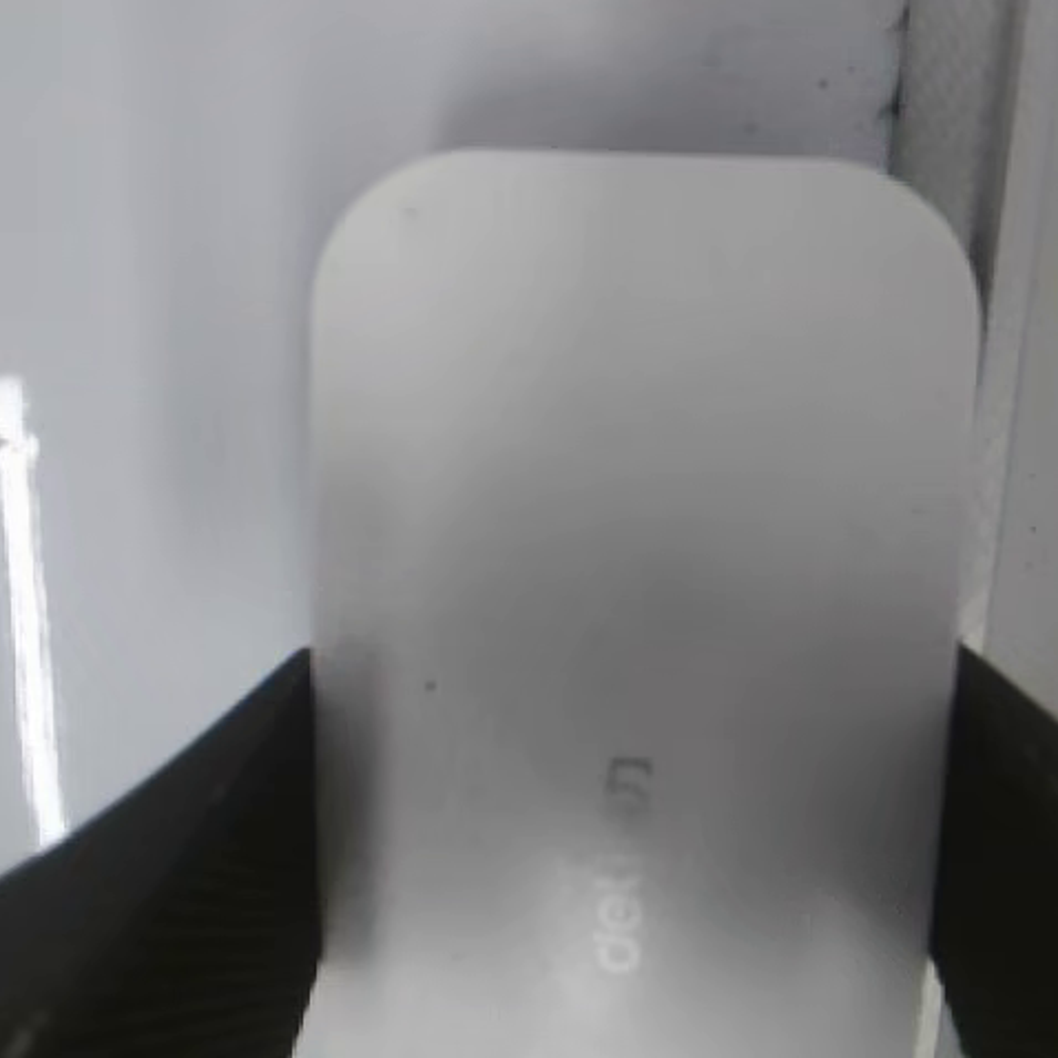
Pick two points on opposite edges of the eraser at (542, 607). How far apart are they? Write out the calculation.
True size ≈ 5.9 cm
Edges: (314, 603), (954, 615)
Size in pixels = √((954 − 314)² + (615 − 603)²) = 640 px
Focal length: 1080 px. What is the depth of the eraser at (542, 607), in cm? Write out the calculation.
Distance = focal length × true size / size in pixels = 1080 × 5.9 / 640 = 10.0 cm
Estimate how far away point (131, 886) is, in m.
0.073
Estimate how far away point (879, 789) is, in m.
0.102
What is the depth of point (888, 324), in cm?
9.7
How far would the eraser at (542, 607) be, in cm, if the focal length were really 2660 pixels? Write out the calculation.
Distance = focal length × true size / size in pixels = 2660 × 5.9 / 640 = 24.5 cm
